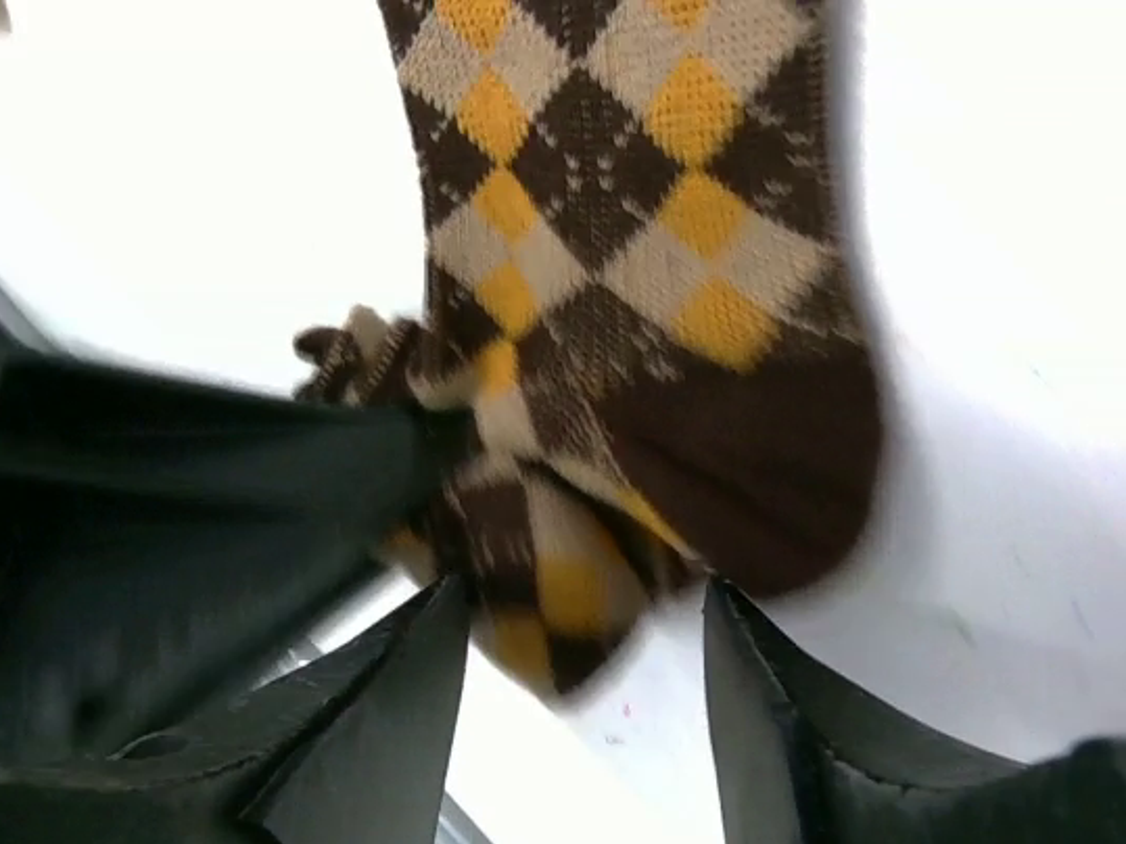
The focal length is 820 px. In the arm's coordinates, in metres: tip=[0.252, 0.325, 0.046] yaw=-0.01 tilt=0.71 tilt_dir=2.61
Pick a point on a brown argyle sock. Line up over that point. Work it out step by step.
Brown argyle sock: pixel (644, 324)
Where the gripper would land: (583, 599)
Error right in the picture: about -0.003 m
Error up in the picture: about 0.044 m
Picture right, in the arm's axes = (cos(yaw), sin(yaw)) = (cos(-0.01), sin(-0.01)) = (1.000, -0.010)
Picture up, in the arm's axes = (-sin(yaw), cos(yaw)) = (0.010, 1.000)
Move = error right * picture right + error up * picture up = -0.003 * (1.000, -0.010) + 0.044 * (0.010, 1.000) = (-0.003, 0.044) m
Goal = tip + move = (0.252, 0.325) + (-0.003, 0.044) = (0.249, 0.369) m
Length of the move = sqrt((-0.003)^2 + 0.044^2) = 0.044 m
Lined up before moving (within 0.02 m)? 0.044 >= 0.02, so no
